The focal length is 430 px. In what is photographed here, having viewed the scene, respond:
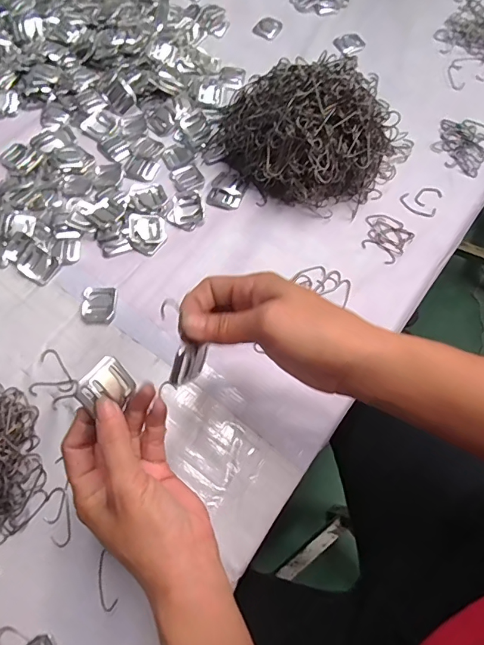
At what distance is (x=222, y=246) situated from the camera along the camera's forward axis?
0.43m

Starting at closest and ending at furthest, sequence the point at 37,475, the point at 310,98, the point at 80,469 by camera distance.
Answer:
the point at 80,469, the point at 37,475, the point at 310,98

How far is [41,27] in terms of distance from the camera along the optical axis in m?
0.52

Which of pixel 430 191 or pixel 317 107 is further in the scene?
pixel 430 191

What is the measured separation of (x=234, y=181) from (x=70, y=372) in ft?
0.83

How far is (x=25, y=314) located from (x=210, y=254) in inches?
7.19

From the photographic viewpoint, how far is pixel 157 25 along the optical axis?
542 millimetres

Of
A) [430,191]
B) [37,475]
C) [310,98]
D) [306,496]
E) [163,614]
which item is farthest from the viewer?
[306,496]

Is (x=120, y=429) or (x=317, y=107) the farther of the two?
(x=317, y=107)

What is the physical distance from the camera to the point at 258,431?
369 millimetres

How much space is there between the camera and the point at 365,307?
42.4 cm

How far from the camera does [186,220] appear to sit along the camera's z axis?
0.45 m

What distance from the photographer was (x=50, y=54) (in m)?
0.51

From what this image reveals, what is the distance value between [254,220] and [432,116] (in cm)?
26.4

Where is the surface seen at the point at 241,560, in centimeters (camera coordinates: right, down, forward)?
(0.0, 18.0, 33.0)

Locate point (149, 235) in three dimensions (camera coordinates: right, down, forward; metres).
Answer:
(-0.093, -0.087, 0.434)

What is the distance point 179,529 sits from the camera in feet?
0.81

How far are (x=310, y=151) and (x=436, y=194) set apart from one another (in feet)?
0.53

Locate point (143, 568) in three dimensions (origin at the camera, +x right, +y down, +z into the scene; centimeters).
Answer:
(-5.4, 13.4, 23.6)

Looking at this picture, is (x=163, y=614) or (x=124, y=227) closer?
(x=163, y=614)

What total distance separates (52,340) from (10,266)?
0.09m

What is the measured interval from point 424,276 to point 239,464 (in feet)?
0.84

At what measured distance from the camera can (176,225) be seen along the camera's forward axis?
0.44 meters
